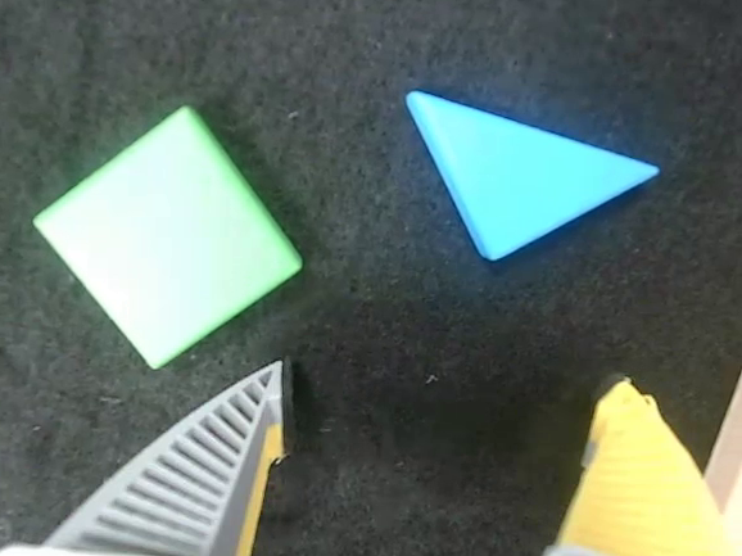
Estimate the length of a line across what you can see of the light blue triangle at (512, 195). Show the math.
Physical span ~ 2.4 cm
Edge pixels: (492, 259), (534, 127)
Span in pixels = sqrt((534 - 492)**2 + (259 - 127)**2) = 139 px
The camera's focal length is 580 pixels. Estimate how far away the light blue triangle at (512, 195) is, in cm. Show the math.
Depth = focal length * physical span / span in pixels = 580 * 2.4 / 139 = 10.0 cm
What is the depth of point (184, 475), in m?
0.095
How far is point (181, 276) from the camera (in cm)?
10.8
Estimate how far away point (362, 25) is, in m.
0.107
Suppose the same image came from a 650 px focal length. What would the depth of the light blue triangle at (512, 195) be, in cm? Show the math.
Depth = focal length * physical span / span in pixels = 650 * 2.4 / 139 = 11.2 cm
